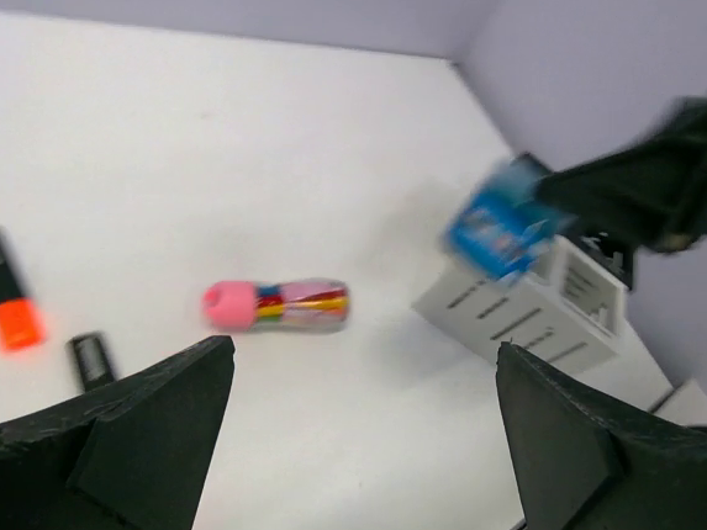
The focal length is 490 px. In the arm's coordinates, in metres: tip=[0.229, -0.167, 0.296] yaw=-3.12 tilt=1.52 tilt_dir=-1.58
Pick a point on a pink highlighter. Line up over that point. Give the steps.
Pink highlighter: at (314, 303)
Going straight down, the gripper lands at: (193, 519)
Gap right in the picture ~ 0.059 m
Gap up in the picture ~ 0.183 m
Picture right, in the arm's axes = (cos(yaw), sin(yaw)) = (cos(-3.12), sin(-3.12)) = (-1.000, -0.022)
Picture up, in the arm's axes = (-sin(yaw), cos(yaw)) = (0.022, -1.000)
Move = gap right * picture right + gap up * picture up = 0.059 * (-1.000, -0.022) + 0.183 * (0.022, -1.000) = (-0.055, -0.184) m
Target = tip + move = (0.229, -0.167) + (-0.055, -0.184) = (0.174, -0.351) m
Length of the move = sqrt((-0.055)**2 + (-0.184)**2) = 0.192 m
Lined up before the move (within 0.02 m)? 0.192 >= 0.02, so no
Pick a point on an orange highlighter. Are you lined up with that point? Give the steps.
Orange highlighter: at (15, 323)
Going straight down, the gripper lands at: (193, 519)
Gap right in the picture ~ -0.156 m
Gap up in the picture ~ 0.113 m
Picture right, in the arm's axes = (cos(yaw), sin(yaw)) = (cos(-3.12), sin(-3.12)) = (-1.000, -0.022)
Picture up, in the arm's axes = (-sin(yaw), cos(yaw)) = (0.022, -1.000)
Move = gap right * picture right + gap up * picture up = -0.156 * (-1.000, -0.022) + 0.113 * (0.022, -1.000) = (0.158, -0.110) m
Target = tip + move = (0.229, -0.167) + (0.158, -0.110) = (0.387, -0.277) m
Length of the move = sqrt(0.158**2 + (-0.110)**2) = 0.193 m
Lined up (within 0.02 m)? 0.193 >= 0.02, so no
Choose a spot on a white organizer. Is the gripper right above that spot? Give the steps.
White organizer: at (563, 313)
Going straight down, the gripper lands at: (193, 519)
Gap right in the picture ~ 0.289 m
Gap up in the picture ~ 0.195 m
Picture right, in the arm's axes = (cos(yaw), sin(yaw)) = (cos(-3.12), sin(-3.12)) = (-1.000, -0.022)
Picture up, in the arm's axes = (-sin(yaw), cos(yaw)) = (0.022, -1.000)
Move = gap right * picture right + gap up * picture up = 0.289 * (-1.000, -0.022) + 0.195 * (0.022, -1.000) = (-0.285, -0.201) m
Target = tip + move = (0.229, -0.167) + (-0.285, -0.201) = (-0.056, -0.368) m
Length of the move = sqrt((-0.285)**2 + (-0.201)**2) = 0.349 m
Lined up (within 0.02 m)? 0.349 >= 0.02, so no
